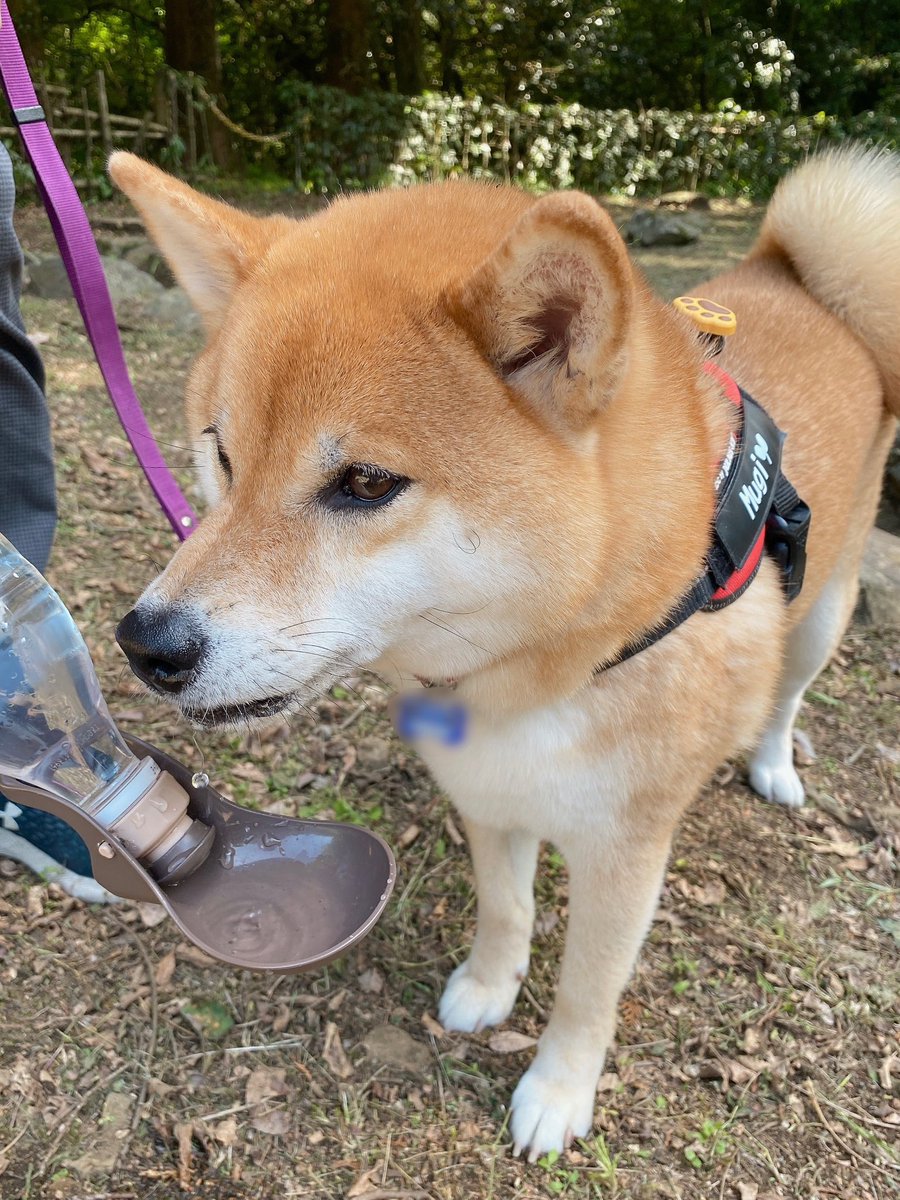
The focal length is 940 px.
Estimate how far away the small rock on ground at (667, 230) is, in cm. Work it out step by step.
Edges: (622, 228), (700, 228)
True size ≈ 17.9 cm
Apparent size = 700 - 622 = 78 px
Distance = focal length * true size / apparent size = 940 * 17.9 / 78 = 215.7 cm
